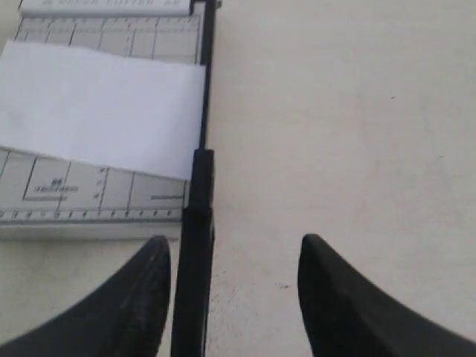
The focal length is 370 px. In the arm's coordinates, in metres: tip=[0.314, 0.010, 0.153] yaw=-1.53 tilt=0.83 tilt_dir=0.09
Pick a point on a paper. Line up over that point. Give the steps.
Paper: pixel (79, 104)
Where the gripper would land: (243, 308)
Offset right in the image ≈ -0.135 m
Offset up in the image ≈ 0.155 m
Image right, in the arm's axes = (cos(yaw), sin(yaw)) = (cos(-1.53), sin(-1.53)) = (0.041, -0.999)
Image up, in the arm's axes = (-sin(yaw), cos(yaw)) = (0.999, 0.041)
Move = offset right · image right + offset up · image up = -0.135 · (0.041, -0.999) + 0.155 · (0.999, 0.041) = (0.149, 0.141) m
Goal = tip + move = (0.314, 0.010) + (0.149, 0.141) = (0.463, 0.151) m
Length of the move = √(0.149² + 0.141²) = 0.205 m
Lined up before the move (within 0.02 m)? 0.205 ≥ 0.02, so no
